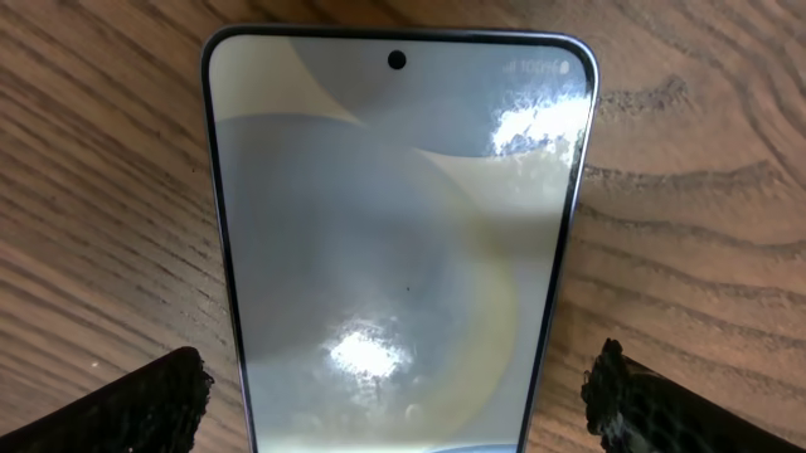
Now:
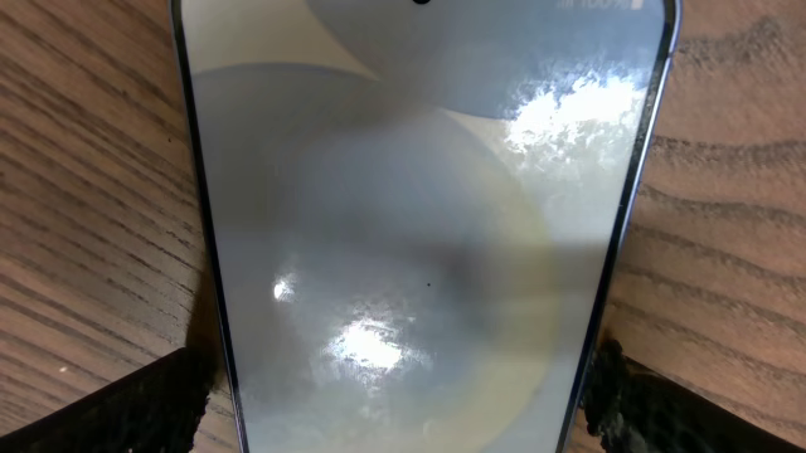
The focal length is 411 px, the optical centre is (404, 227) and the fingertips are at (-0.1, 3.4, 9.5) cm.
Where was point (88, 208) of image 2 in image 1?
[124, 226]
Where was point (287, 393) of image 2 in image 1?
[290, 383]
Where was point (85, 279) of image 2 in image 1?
[117, 286]
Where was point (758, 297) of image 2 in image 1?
[688, 300]
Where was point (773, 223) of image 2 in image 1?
[695, 238]
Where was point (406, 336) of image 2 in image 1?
[389, 333]
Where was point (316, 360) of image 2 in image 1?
[315, 355]
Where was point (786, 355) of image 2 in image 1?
[715, 350]
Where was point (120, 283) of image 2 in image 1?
[147, 289]
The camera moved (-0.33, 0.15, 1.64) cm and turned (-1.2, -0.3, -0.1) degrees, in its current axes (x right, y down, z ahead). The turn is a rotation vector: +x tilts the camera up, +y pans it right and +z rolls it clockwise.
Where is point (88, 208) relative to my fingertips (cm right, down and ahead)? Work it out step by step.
Match in image 1: (124, 226)
Lens distortion: small
Without the rotation = (124, 226) rotated by (1.2, 0.3, 0.1) degrees = (127, 217)
Parallax in x = 127 − 88 = 39 px
Pixels from centre = 127 − 404 = -277 px
Depth = (focal length × move right − pixels from centre × move ahead) / parallax = (411 × (-0.33) − (-277) × 1.64) / 39 = (-135.63 − (-454.28)) / 39 = 318.65 / 39 = 8.2 cm
Right of the camera = (x − centre x) × depth / focal length = (88 − 404) × 8.2 / 411 = -6.3 cm
Down from the camera = (y − centre y) × depth / focal length = (208 − 227) × 8.2 / 411 = -0.4 cm
Offset = (right, down, depth) − fingertips = (-6.3, -0.4, 8.2) − (-0.1, 3.4, 9.5) = (-6.2, -3.8, -1.3) cm
Between the fingers? no
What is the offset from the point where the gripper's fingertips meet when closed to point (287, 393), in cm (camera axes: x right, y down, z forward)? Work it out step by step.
Match in image 1: (290, 383)
Lens distortion: small
Without the rotation = (290, 383) rotated by (1.2, 0.3, 0.1) degrees = (293, 373)
Parallax in y = 373 − 393 = -20 px
Pixels from centre = 373 − 227 = 146 px
Depth = (focal length × move down − pixels from centre × move ahead) / parallax = (411 × 0.15 − 146 × 1.64) / (-20) = (61.65 − 239.44) / (-20) = -177.79 / (-20) = 8.9 cm
Right of the camera = (x − centre x) × depth / focal length = (287 − 404) × 8.9 / 411 = -2.5 cm
Down from the camera = (y − centre y) × depth / focal length = (393 − 227) × 8.9 / 411 = 3.6 cm
Offset = (right, down, depth) − fingertips = (-2.5, 3.6, 8.9) − (-0.1, 3.4, 9.5) = (-2.4, 0.2, -0.6) cm
Between the fingers? maybe
